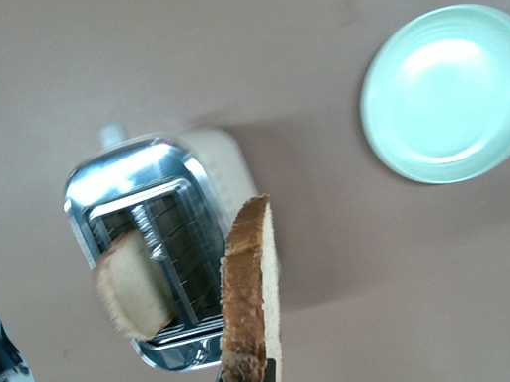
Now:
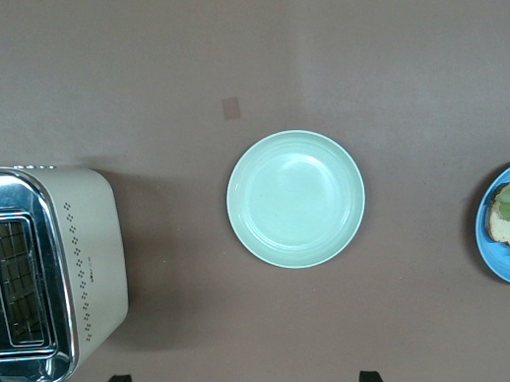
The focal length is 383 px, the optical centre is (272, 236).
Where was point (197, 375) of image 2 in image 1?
[363, 322]
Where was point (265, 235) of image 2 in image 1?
[415, 152]
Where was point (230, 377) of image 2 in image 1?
[400, 318]
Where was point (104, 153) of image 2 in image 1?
[216, 106]
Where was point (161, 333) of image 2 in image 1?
[317, 286]
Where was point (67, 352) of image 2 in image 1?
hidden
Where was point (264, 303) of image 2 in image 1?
[425, 230]
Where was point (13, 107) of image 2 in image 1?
[114, 85]
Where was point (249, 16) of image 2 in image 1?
out of view
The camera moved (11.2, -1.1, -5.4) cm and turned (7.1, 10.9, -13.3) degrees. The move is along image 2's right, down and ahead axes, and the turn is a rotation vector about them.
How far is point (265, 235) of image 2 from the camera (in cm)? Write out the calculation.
Match in image 1: (415, 152)
Lens distortion: small
Corrected for the turn = (415, 152) rotated by (-7.1, -10.9, 13.3) degrees = (345, 228)
Disparity in x = 345 − 265 = 80 px
Pixels from centre = 345 − 272 = 73 px
Depth = (focal length × move right − pixels from centre × move ahead) ÷ disparity = (383 × 11.2 − 73 × (-5.4)) ÷ 80 = (4289.6 − (-394.2)) ÷ 80 = 4683.8 ÷ 80 = 58.5 cm
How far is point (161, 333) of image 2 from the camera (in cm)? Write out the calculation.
Match in image 1: (317, 286)
Lens distortion: small
Corrected for the turn = (317, 286) rotated by (-7.1, -10.9, 13.3) degrees = (226, 336)
Disparity in x = 226 − 161 = 65 px
Pixels from centre = 226 − 272 = -46 px
Depth = (focal length × move right − pixels from centre × move ahead) ÷ disparity = (383 × 11.2 − (-46) × (-5.4)) ÷ 65 = (4289.6 − 248.4) ÷ 65 = 4041.2 ÷ 65 = 62.2 cm
